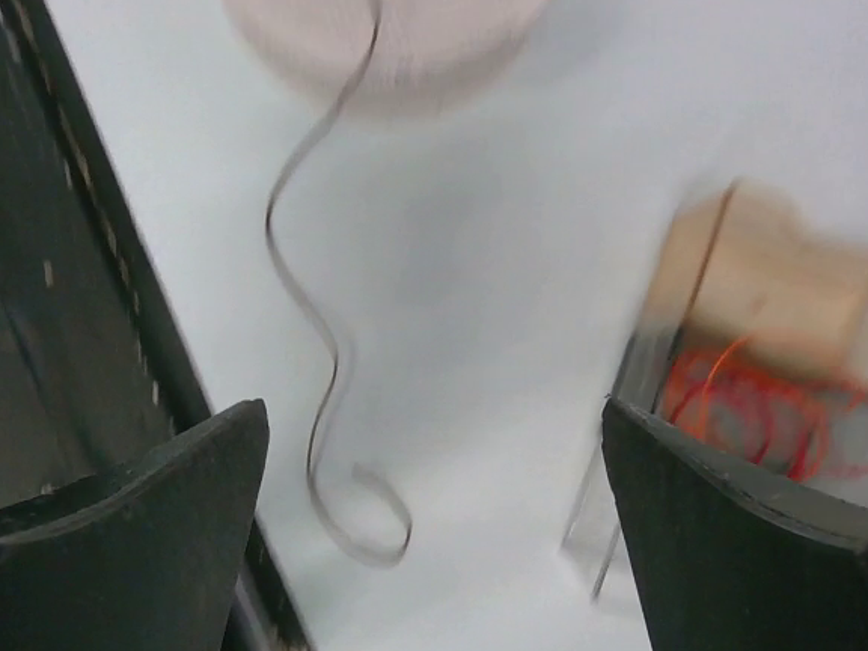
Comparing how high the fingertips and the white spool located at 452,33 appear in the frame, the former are lower.
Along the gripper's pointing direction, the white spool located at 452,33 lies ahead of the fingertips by 23.1 centimeters.
